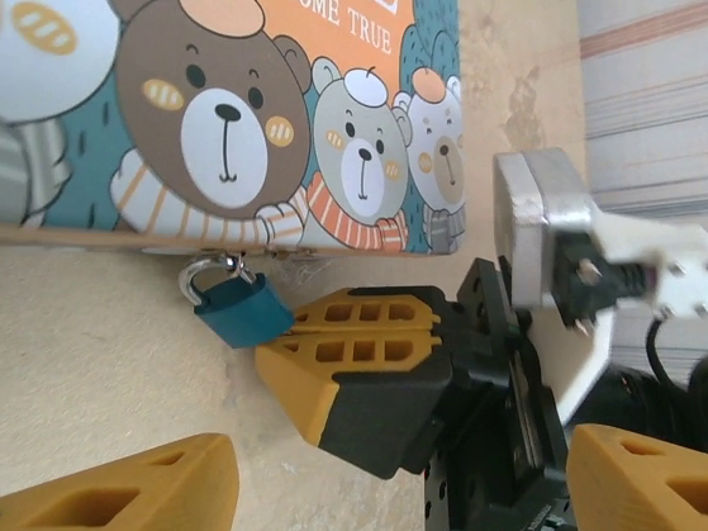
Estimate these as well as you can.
Operator: Which side should the gripper move toward to increase its distance from the padlock at (243, 309)?
Robot: Right
Operator: Down or up in the picture: which way must the padlock at (243, 309) go to end up at the box at (248, 96)?
Robot: Up
Operator: Do the jaws appear to the right of the box at (248, 96)?
Robot: Yes
